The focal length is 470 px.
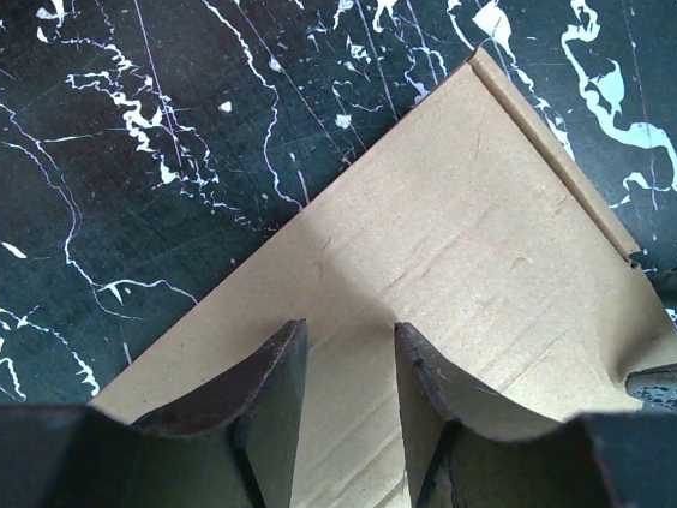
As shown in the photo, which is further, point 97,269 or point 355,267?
point 97,269

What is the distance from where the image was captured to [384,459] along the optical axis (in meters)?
0.150

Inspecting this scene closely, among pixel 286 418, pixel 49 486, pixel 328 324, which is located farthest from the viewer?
pixel 328 324

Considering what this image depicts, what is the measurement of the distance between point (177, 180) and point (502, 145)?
0.417ft

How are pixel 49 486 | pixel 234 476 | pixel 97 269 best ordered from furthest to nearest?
pixel 97 269
pixel 234 476
pixel 49 486

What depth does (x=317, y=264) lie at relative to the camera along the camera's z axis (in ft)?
0.489

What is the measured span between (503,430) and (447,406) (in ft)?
0.052

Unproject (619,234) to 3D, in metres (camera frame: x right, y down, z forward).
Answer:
(0.096, -0.007, 0.156)

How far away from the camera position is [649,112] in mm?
212

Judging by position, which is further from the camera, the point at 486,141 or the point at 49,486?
the point at 486,141

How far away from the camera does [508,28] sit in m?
0.206

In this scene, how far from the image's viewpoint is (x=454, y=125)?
15.2 centimetres

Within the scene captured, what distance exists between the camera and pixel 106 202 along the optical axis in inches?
7.58

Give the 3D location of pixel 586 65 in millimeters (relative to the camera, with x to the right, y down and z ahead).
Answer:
(112, -85, 209)

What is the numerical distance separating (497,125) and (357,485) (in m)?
0.127

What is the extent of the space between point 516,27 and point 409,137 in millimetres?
101

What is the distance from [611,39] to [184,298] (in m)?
0.221

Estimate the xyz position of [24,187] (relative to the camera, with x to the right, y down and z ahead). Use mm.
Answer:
(-125, -26, 190)

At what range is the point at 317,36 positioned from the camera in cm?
19.9

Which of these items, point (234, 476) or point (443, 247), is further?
point (443, 247)

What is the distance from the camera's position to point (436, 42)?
203 mm

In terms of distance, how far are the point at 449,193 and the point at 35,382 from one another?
0.178 m

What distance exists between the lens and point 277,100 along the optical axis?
198mm
